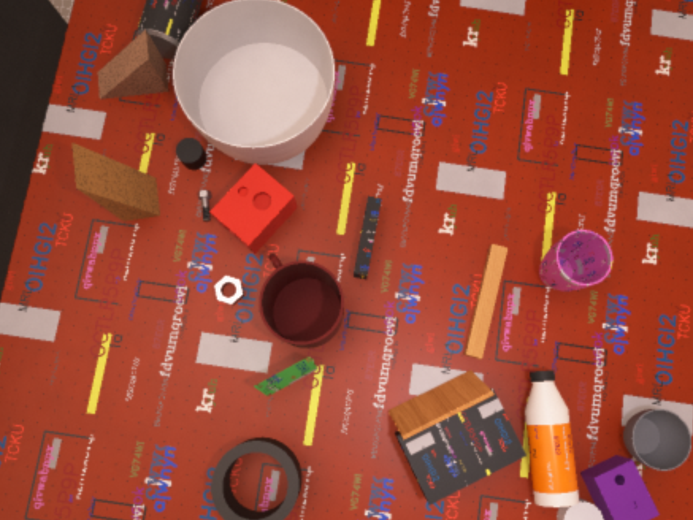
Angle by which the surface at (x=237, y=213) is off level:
0°
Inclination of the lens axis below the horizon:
79°
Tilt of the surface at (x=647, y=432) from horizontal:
1°
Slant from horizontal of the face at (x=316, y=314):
0°
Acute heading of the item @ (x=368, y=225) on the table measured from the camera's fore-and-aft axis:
12°
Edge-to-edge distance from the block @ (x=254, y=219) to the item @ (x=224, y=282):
4 cm
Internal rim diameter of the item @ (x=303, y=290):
9 cm
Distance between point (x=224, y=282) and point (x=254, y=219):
9 cm
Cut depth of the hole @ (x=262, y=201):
1 cm
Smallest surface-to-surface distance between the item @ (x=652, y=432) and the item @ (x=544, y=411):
7 cm
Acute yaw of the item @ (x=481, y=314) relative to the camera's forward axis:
16°
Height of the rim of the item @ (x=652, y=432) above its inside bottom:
5 cm
